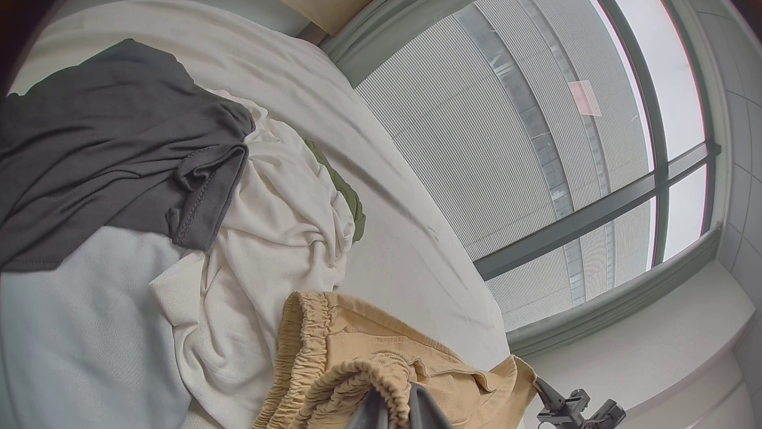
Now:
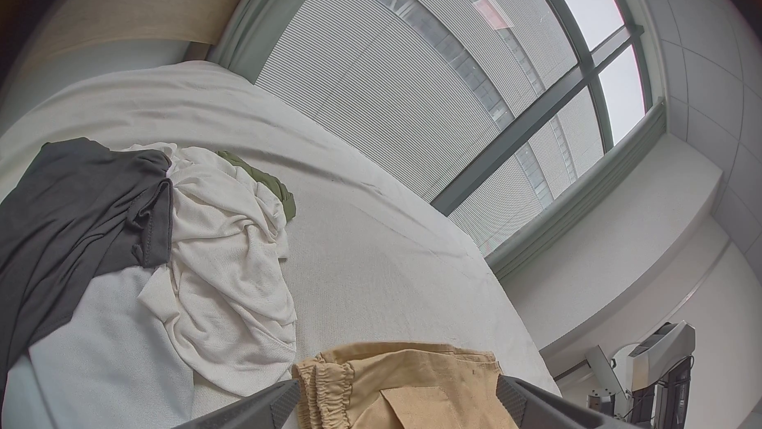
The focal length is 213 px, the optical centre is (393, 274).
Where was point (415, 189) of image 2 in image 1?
[464, 246]
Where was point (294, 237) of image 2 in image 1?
[351, 263]
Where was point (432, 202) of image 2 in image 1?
[475, 266]
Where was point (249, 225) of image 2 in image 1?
[318, 241]
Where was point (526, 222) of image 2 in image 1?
[557, 312]
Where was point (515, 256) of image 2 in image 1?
[532, 343]
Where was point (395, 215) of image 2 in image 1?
[445, 268]
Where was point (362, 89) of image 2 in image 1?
[450, 133]
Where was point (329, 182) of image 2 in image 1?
[398, 213]
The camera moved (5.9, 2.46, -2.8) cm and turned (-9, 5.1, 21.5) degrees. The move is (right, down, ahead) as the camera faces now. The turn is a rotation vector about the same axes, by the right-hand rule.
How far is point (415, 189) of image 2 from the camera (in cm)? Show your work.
Match in image 1: (464, 246)
Lens distortion: small
With the camera's turn undone = (464, 246) rotated by (9, -5.1, -21.5) degrees = (425, 191)
Parallax in x = 425 − 415 = 10 px
Pixels from centre = 425 − 393 = 32 px
Depth = (focal length × move right − pixels from centre × move ahead) / parallax = (213 × 5.9 − 32 × (-2.8)) / 10 = (1256.7 − (-89.6)) / 10 = 1346.3 / 10 = 134.6 cm
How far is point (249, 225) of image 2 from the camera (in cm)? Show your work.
Match in image 1: (318, 241)
Lens distortion: too large to triangulate
Estimated depth ≈ 19.4 cm
